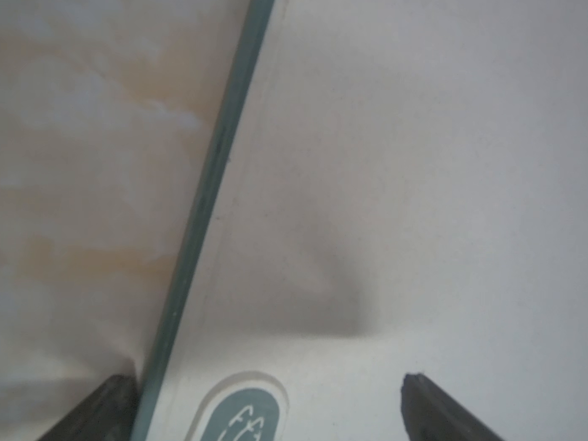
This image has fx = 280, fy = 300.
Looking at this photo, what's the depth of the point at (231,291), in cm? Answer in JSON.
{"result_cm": 9.5}
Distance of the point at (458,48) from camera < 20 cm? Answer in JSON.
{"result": true}
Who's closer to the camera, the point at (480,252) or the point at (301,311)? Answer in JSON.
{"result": "point at (301,311)"}
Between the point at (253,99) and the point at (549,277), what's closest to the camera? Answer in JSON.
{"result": "point at (253,99)"}
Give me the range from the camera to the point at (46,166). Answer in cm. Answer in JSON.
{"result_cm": 6.5}
